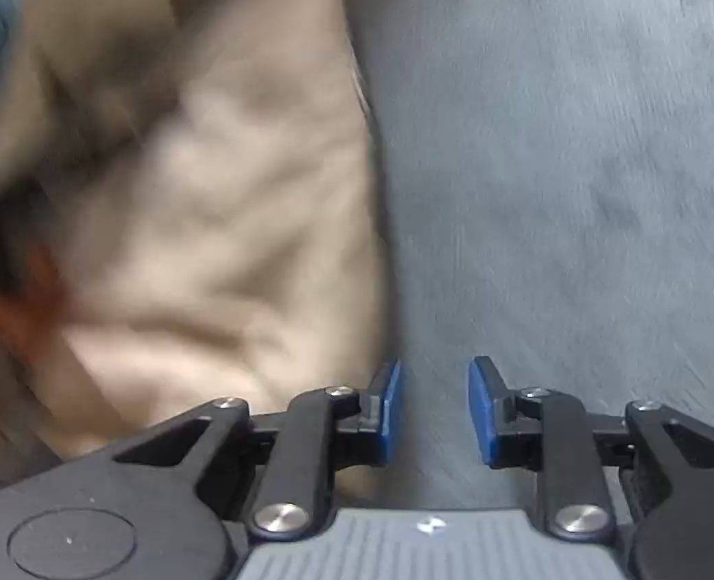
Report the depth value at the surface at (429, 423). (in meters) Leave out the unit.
0.189

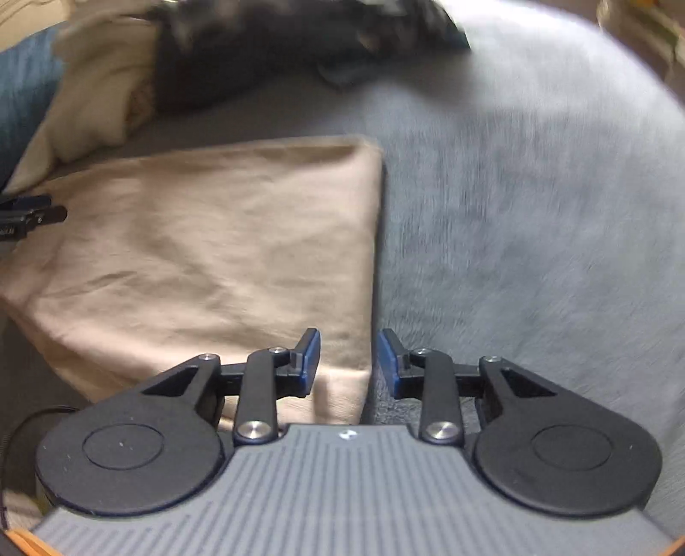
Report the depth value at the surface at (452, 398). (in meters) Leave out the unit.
0.067

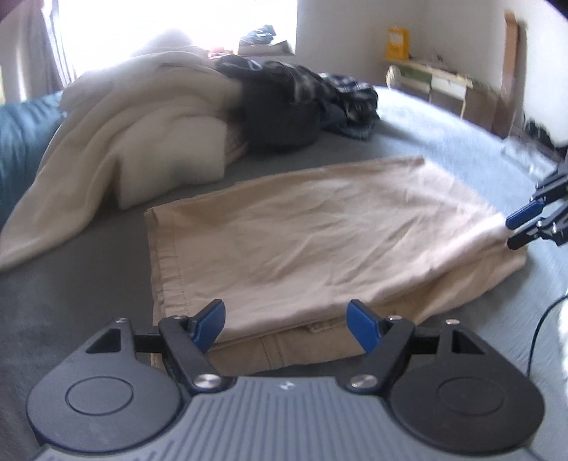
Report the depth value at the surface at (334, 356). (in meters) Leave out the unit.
0.164

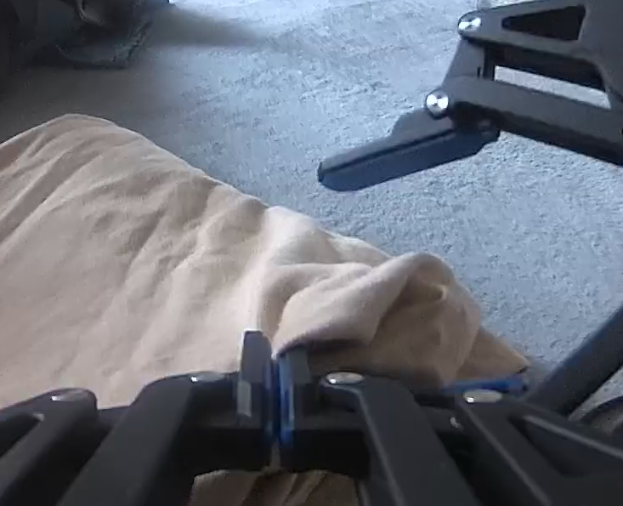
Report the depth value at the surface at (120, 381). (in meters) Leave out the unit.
0.184

